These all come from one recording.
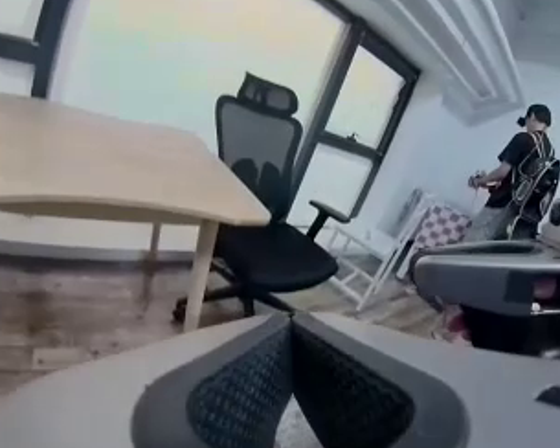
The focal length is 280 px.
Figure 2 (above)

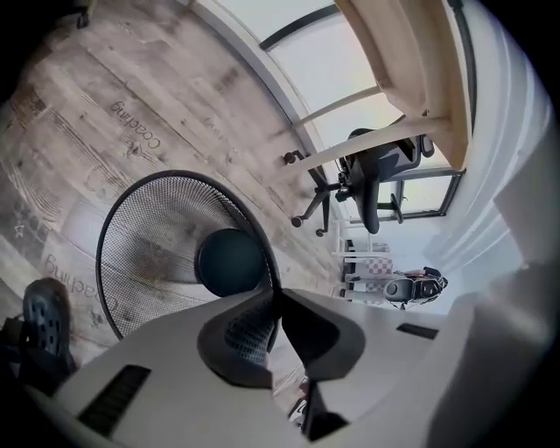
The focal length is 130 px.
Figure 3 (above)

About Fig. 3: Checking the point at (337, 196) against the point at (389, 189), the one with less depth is the point at (337, 196).
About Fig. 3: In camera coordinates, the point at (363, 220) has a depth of 638 mm.
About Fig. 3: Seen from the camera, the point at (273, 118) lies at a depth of 686 mm.
